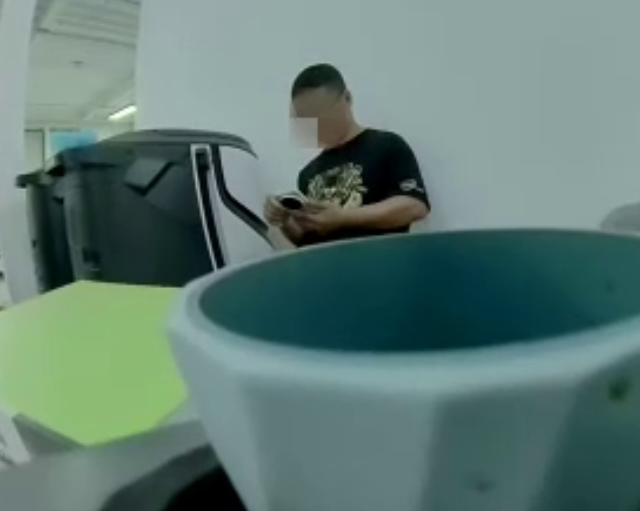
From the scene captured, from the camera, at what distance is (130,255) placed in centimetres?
110.6

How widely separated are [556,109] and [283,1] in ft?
4.186

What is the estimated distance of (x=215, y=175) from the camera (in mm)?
1269

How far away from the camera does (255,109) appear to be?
5.320 feet

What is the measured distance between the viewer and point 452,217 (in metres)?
1.104

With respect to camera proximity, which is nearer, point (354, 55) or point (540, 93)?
point (540, 93)

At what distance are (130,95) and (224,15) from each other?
3850 millimetres

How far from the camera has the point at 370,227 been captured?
3.379 feet

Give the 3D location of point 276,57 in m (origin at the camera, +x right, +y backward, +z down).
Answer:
(-0.233, -1.490, -0.855)

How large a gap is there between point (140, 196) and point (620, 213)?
1.406 metres

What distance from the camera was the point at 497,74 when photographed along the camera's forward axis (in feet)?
2.971

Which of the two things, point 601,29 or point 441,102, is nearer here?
point 601,29

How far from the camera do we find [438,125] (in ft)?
3.504

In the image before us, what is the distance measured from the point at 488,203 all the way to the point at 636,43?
0.677 m

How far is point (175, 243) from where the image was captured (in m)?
1.187

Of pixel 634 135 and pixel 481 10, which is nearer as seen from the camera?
pixel 634 135

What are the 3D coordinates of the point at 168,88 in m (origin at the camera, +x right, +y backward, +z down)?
(-0.982, -2.132, -0.987)

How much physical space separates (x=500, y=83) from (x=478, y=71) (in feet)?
0.268

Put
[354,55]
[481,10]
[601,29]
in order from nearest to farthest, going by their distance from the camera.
[601,29], [481,10], [354,55]

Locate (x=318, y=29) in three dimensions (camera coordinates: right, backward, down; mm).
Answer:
(-55, -1318, -905)

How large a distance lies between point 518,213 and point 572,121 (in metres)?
0.330

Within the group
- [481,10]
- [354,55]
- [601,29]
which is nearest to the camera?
[601,29]

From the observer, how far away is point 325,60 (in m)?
1.316
